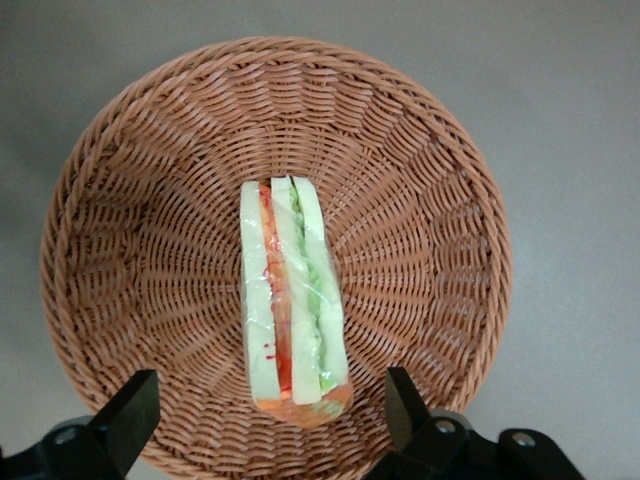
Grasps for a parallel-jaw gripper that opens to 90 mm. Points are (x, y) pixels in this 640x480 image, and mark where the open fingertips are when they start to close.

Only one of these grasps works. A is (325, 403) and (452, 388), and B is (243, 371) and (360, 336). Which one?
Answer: B

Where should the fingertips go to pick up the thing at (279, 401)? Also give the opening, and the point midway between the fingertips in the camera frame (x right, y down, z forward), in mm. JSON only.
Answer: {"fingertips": [[235, 358], [365, 335]], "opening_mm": 67, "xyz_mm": [-11, 52, 197]}

